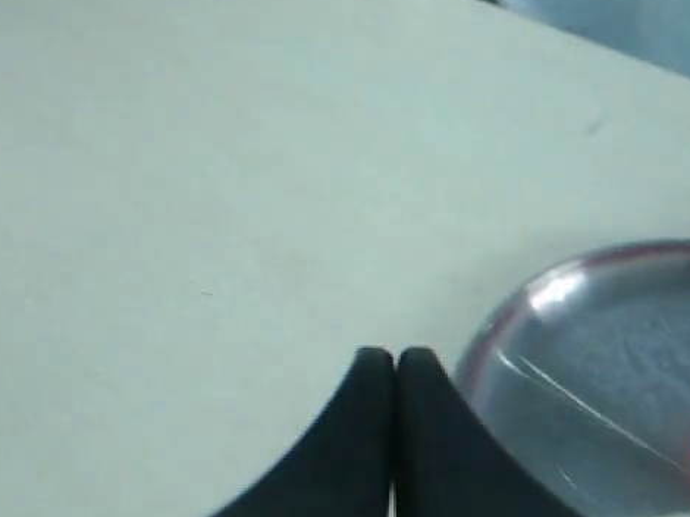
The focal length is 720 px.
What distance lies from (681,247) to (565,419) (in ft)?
0.37

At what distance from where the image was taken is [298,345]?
1.247ft

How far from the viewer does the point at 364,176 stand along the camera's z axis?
44.2 cm

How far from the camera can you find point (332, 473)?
79mm

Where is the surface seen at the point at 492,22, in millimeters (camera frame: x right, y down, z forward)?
(107, -171, 513)

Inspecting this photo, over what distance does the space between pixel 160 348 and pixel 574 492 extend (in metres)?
0.21

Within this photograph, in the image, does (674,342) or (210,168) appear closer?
(674,342)

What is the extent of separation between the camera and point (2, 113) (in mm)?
507

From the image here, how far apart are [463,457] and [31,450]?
0.33 meters

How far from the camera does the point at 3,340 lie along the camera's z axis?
1.317ft

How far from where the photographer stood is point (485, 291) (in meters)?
0.39

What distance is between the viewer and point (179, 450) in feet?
1.16

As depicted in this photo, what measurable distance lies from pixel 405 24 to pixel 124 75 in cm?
20.6

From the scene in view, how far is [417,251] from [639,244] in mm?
117

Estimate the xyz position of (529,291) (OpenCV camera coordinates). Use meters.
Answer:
(0.093, 0.017, 0.362)

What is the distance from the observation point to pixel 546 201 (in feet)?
1.37

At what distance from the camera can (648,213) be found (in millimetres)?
405

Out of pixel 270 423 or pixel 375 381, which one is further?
pixel 270 423

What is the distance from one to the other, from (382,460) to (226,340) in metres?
0.31

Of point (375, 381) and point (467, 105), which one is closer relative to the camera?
point (375, 381)

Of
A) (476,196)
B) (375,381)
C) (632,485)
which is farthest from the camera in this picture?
(476,196)

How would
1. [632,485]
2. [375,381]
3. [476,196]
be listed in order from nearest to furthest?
[375,381] < [632,485] < [476,196]

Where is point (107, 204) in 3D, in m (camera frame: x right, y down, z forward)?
(-0.145, -0.033, 0.449)
